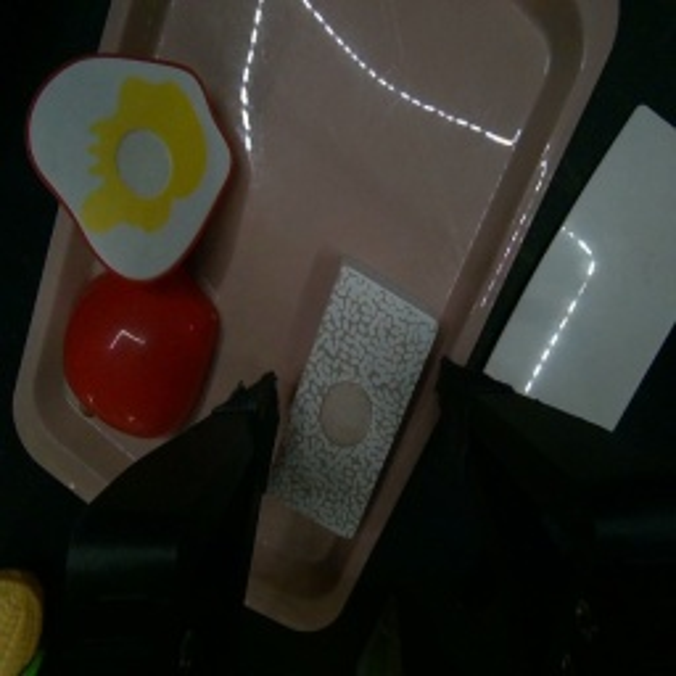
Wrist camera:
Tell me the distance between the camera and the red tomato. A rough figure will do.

~155 mm

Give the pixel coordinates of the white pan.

I don't see the white pan anywhere in the frame.

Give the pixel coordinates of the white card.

[587, 278]

